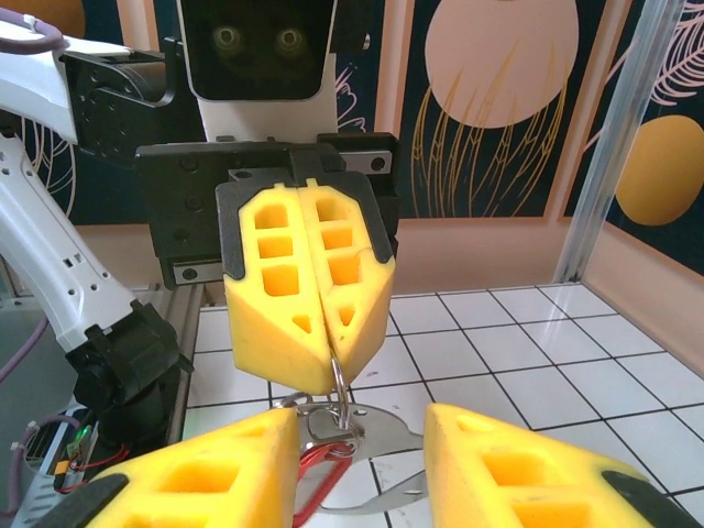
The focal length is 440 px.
Estimate how far from the lens pixel (278,57) is. -> 5.4in
Estimate the camera's range to pixel (372,490). -> 17.1in
What's the distance to pixel (51,408) from the camera position? -> 19.6in
What's the depth to pixel (96,58)? -> 9.5in
Where along the depth axis is pixel (127,360), counting from the camera? -> 15.5in
What depth does the camera see pixel (20,503) at? -> 15.8in
What's the as-the-crow-flies distance from pixel (309,144) to pixel (51,408)? -> 20.3in
I want to know how far pixel (309,144) is from the camera. -> 6.6in
